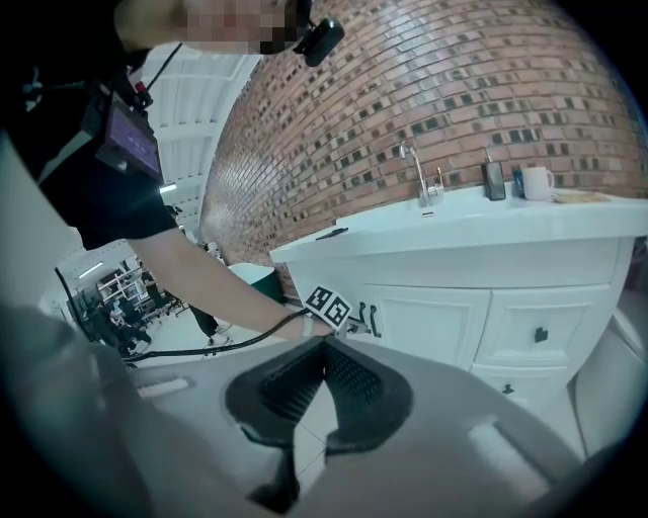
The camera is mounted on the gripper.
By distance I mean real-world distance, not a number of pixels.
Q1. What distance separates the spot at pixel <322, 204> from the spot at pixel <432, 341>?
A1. 90.2 cm

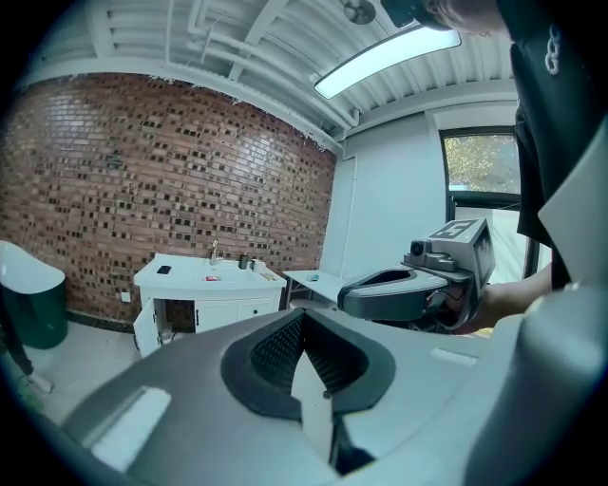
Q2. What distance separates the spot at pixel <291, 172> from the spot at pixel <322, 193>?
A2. 53.4 cm

